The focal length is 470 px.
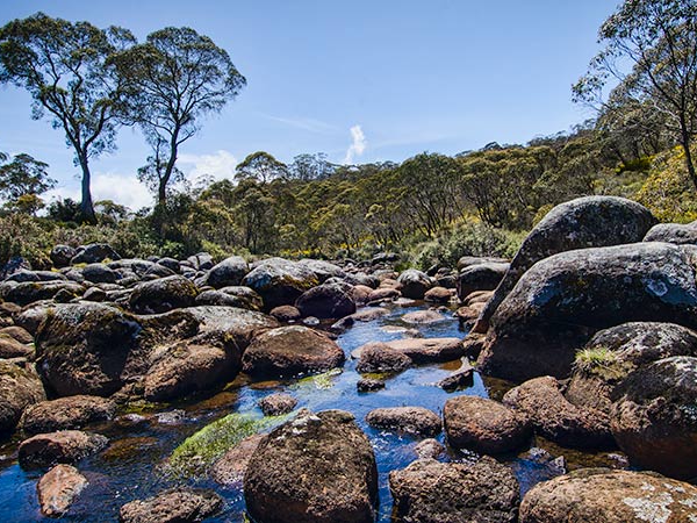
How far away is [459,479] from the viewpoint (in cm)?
528

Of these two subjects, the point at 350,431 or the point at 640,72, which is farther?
the point at 640,72

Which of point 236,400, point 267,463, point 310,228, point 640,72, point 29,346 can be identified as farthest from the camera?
point 310,228

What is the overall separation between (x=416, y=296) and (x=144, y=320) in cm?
1381

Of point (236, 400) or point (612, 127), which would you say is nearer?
point (236, 400)

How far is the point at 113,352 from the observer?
406 inches

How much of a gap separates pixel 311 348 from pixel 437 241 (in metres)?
23.9

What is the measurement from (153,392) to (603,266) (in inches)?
359

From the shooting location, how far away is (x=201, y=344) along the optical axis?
1077 cm

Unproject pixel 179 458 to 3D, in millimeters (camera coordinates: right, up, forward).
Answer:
(-2568, -3000, 7232)

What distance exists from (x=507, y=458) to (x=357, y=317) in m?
11.9

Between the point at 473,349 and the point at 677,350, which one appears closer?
the point at 677,350

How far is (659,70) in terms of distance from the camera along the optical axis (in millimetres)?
18047

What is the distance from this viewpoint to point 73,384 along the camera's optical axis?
9.65 metres

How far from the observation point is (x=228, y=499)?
595 cm

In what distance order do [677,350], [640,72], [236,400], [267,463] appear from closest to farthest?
[267,463], [677,350], [236,400], [640,72]

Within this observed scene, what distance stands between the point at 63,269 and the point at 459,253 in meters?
23.6

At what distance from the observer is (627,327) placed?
7.17 meters

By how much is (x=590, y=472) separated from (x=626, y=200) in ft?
30.3

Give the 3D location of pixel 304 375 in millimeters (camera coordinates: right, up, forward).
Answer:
(-1012, -2682, 11029)

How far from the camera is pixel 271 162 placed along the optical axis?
6569cm

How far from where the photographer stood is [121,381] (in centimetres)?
998

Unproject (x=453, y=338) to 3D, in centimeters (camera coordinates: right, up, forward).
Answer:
(270, -198, 1195)
